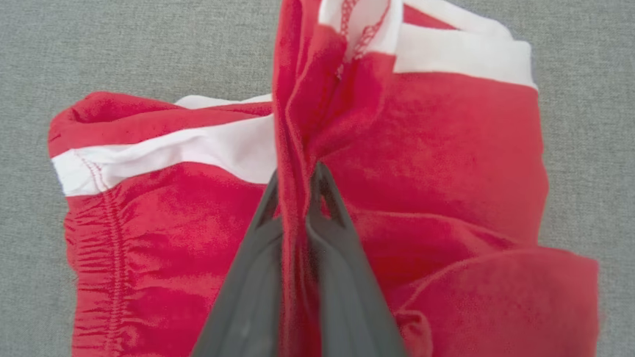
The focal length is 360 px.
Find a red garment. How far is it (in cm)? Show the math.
Position in the image: (404, 103)
Edges: (54, 160), (541, 160)
Apparent size = 541 − 54 = 487 px
Real size ≈ 19.7 cm
Depth = focal length × real size ÷ apparent size = 360 × 19.7 ÷ 487 = 14.6 cm
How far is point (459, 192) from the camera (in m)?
0.14
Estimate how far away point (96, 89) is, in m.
0.20
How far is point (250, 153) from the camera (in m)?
0.14
